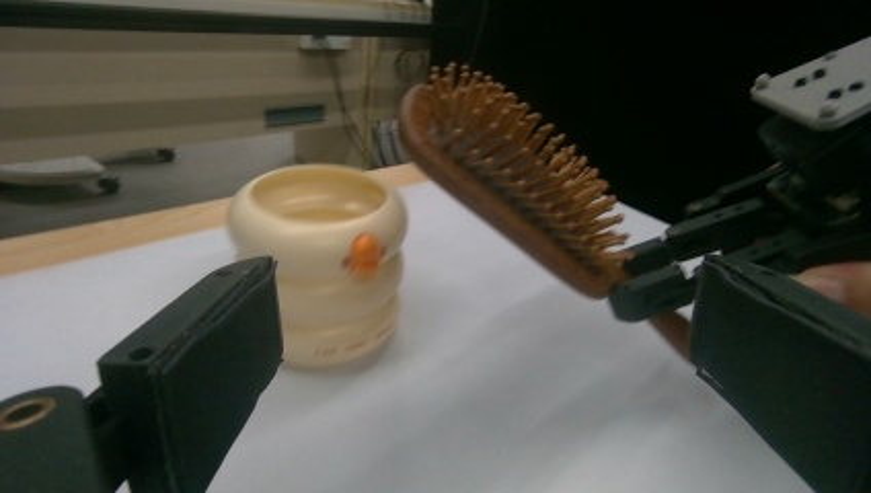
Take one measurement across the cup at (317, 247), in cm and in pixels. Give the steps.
Physical span ≈ 12.6 cm
Endpoints: (317, 165), (317, 366)
Apparent span = 366 - 165 = 201 px
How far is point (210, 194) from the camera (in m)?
1.720
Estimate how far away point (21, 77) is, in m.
1.028
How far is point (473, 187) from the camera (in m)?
0.186
